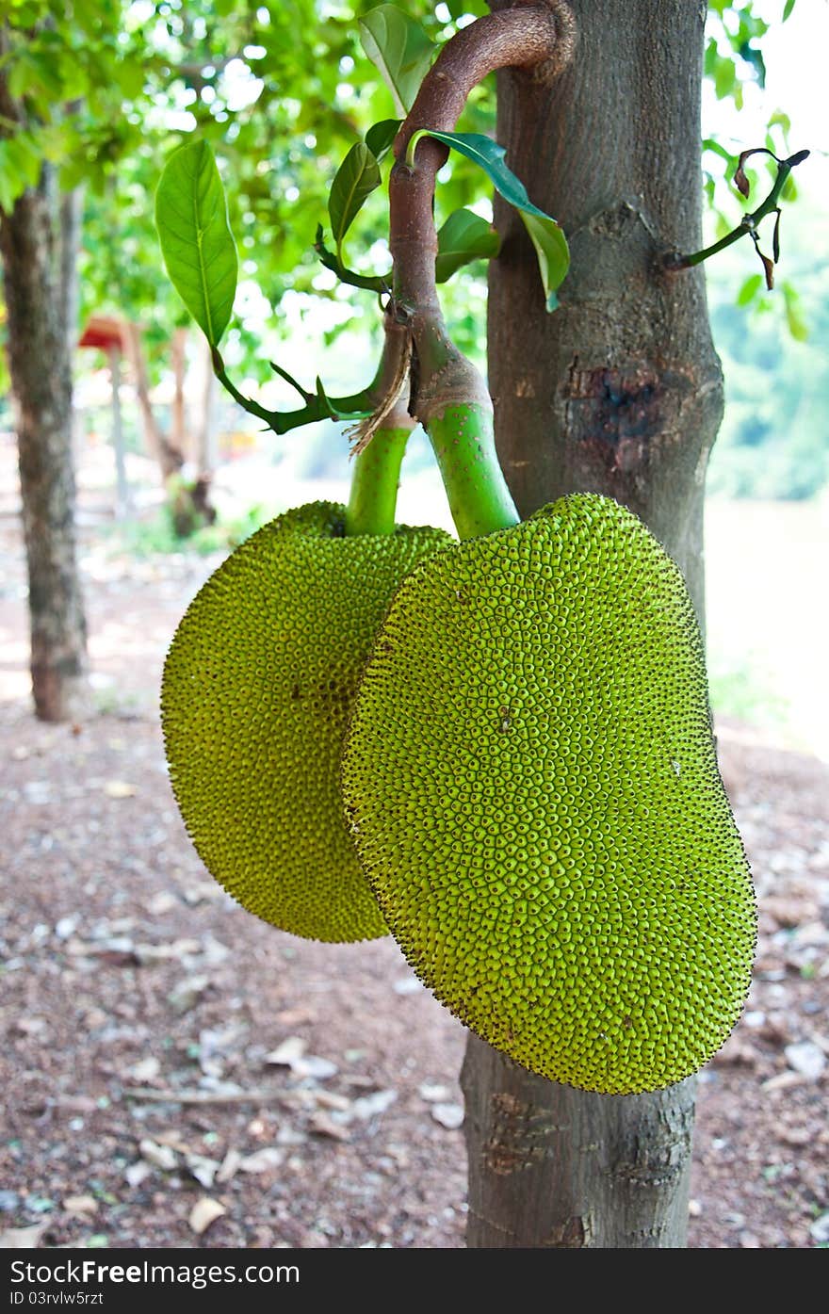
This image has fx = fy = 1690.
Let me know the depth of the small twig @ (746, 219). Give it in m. 0.997m
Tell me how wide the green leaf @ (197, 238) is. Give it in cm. 4.4cm
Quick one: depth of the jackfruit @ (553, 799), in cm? 95.0cm
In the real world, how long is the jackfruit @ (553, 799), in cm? 32.6cm
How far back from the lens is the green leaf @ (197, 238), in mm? 1029mm
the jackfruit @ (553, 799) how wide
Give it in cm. 20.7cm
